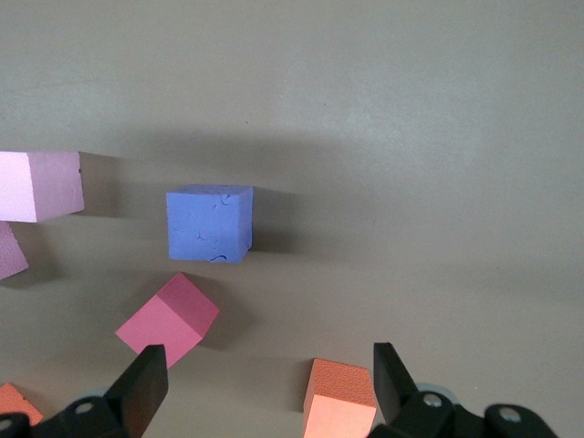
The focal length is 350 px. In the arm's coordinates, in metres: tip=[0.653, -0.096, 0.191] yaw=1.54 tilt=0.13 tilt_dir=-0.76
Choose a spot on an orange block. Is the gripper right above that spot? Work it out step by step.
Orange block: at (339, 401)
Where the gripper would land: (297, 239)
Offset right in the image ≈ 0.041 m
Offset up in the image ≈ -0.141 m
Image right, in the arm's axes = (cos(yaw), sin(yaw)) = (cos(1.54), sin(1.54)) = (0.031, 1.000)
Image up, in the arm's axes = (-sin(yaw), cos(yaw)) = (-1.000, 0.031)
Move = offset right · image right + offset up · image up = 0.041 · (0.031, 1.000) + (-0.141) · (-1.000, 0.031) = (0.142, 0.037) m
New position = tip + move = (0.653, -0.096) + (0.142, 0.037) = (0.795, -0.059) m
Length of the move = √(0.142² + 0.037²) = 0.147 m
Lined up (within 0.02 m)? 0.147 ≥ 0.02, so no
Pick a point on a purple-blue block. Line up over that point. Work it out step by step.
Purple-blue block: at (210, 216)
Where the gripper would land: (297, 239)
Offset right in the image ≈ -0.069 m
Offset up in the image ≈ 0.035 m
Image right, in the arm's axes = (cos(yaw), sin(yaw)) = (cos(1.54), sin(1.54)) = (0.031, 1.000)
Image up, in the arm's axes = (-sin(yaw), cos(yaw)) = (-1.000, 0.031)
Move = offset right · image right + offset up · image up = -0.069 · (0.031, 1.000) + 0.035 · (-1.000, 0.031) = (-0.037, -0.068) m
New position = tip + move = (0.653, -0.096) + (-0.037, -0.068) = (0.616, -0.164) m
Length of the move = √((-0.037)² + (-0.068)²) = 0.077 m
Lined up to begin with (within 0.02 m)? 0.077 ≥ 0.02, so no
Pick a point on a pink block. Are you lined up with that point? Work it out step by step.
Pink block: at (177, 317)
Where the gripper would land: (297, 239)
Offset right in the image ≈ -0.106 m
Offset up in the image ≈ -0.058 m
Image right, in the arm's axes = (cos(yaw), sin(yaw)) = (cos(1.54), sin(1.54)) = (0.031, 1.000)
Image up, in the arm's axes = (-sin(yaw), cos(yaw)) = (-1.000, 0.031)
Move = offset right · image right + offset up · image up = -0.106 · (0.031, 1.000) + (-0.058) · (-1.000, 0.031) = (0.055, -0.108) m
New position = tip + move = (0.653, -0.096) + (0.055, -0.108) = (0.708, -0.204) m
Length of the move = √(0.055² + (-0.108)²) = 0.121 m
Lined up (within 0.02 m)? 0.121 ≥ 0.02, so no
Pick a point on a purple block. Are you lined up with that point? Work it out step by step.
Purple block: at (13, 262)
Where the gripper would land: (297, 239)
Offset right in the image ≈ -0.296 m
Offset up in the image ≈ -0.023 m
Image right, in the arm's axes = (cos(yaw), sin(yaw)) = (cos(1.54), sin(1.54)) = (0.031, 1.000)
Image up, in the arm's axes = (-sin(yaw), cos(yaw)) = (-1.000, 0.031)
Move = offset right · image right + offset up · image up = -0.296 · (0.031, 1.000) + (-0.023) · (-1.000, 0.031) = (0.014, -0.297) m
New position = tip + move = (0.653, -0.096) + (0.014, -0.297) = (0.667, -0.393) m
Length of the move = √(0.014² + (-0.297)²) = 0.297 m
Lined up (within 0.02 m)? 0.297 ≥ 0.02, so no
